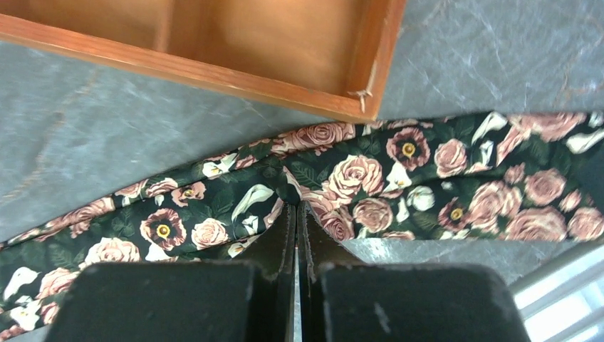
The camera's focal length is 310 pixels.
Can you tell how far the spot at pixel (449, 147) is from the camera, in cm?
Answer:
That's 17 centimetres.
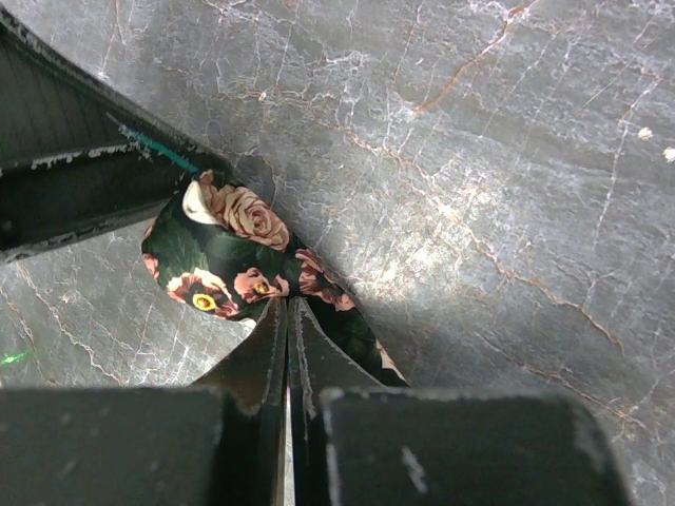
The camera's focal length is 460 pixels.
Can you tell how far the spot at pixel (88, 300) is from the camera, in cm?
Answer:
That's 21 centimetres.
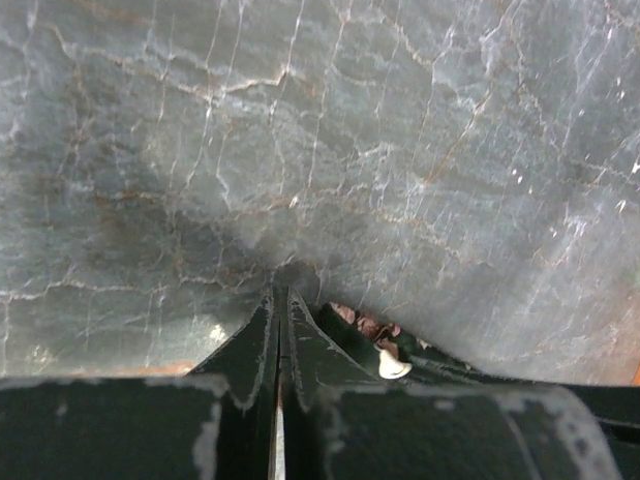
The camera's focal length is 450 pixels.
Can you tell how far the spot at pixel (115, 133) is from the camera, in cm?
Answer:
That's 10 centimetres.
